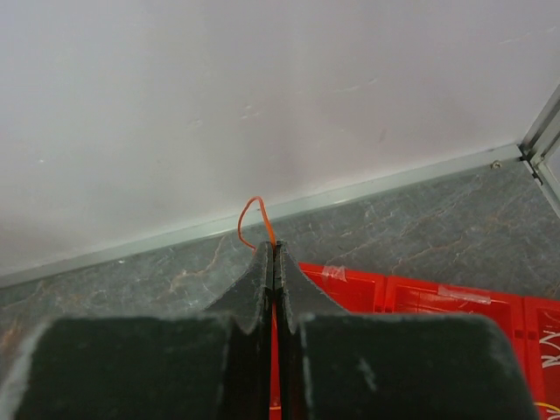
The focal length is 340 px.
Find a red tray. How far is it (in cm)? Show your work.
Position in the image: (541, 311)
Opposite edges: (542, 299), (542, 402)
Size in the image = 402 - 299 = 103 px
Real size ≈ 8.4 cm
Depth = focal length * real size / size in the image = 340 * 8.4 / 103 = 27.7 cm
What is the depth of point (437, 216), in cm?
44.1
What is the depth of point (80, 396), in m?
0.030
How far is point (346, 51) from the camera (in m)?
0.308
